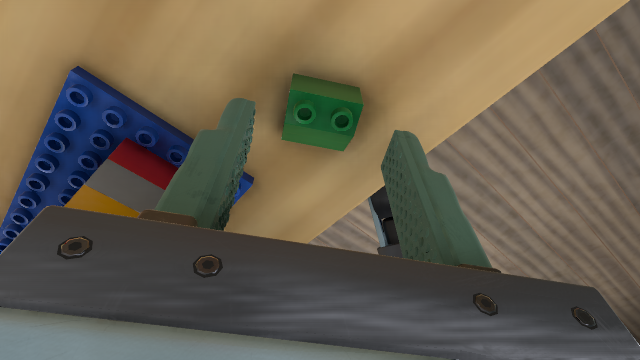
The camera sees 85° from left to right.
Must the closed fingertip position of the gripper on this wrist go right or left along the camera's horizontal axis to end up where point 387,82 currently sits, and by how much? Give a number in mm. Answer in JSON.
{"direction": "right", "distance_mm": 30}

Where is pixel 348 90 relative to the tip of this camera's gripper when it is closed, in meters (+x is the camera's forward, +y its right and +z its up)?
(0.006, 0.012, 0.021)

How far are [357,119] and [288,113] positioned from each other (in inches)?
1.18

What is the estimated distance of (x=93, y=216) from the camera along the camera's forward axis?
0.062 m

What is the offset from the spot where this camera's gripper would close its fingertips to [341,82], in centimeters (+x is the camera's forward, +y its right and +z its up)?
(1.1, 0.9, 2.6)

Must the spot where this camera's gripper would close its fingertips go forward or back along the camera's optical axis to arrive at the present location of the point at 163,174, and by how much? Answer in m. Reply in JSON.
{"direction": "forward", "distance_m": 0.022}

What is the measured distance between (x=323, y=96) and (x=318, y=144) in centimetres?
3.1

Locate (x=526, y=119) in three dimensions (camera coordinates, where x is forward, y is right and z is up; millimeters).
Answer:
(988, 579, 170)

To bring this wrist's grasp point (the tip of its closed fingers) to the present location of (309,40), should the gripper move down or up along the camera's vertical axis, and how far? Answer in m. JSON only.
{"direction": "up", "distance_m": 0.041}

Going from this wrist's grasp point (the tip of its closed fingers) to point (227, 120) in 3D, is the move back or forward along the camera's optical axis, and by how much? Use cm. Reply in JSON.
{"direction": "back", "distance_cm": 2.7}

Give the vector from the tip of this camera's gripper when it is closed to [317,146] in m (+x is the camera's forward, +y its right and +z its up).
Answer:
(0.023, -0.002, -0.002)

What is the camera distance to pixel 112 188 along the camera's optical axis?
0.489 ft

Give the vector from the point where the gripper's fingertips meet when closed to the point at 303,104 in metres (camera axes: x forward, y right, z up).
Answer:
(-0.007, -0.008, 0.012)

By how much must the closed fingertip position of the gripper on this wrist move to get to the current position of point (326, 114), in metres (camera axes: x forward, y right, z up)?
(0.000, 0.002, 0.009)

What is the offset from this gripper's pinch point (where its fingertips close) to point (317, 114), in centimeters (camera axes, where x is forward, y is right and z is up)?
(0.0, -0.2, 0.9)

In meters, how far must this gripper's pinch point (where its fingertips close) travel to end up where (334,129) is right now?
0.008

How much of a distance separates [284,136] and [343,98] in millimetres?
36

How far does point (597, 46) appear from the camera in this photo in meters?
0.870

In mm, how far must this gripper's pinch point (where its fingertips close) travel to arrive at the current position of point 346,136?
13

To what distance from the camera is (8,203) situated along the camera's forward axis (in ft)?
0.677
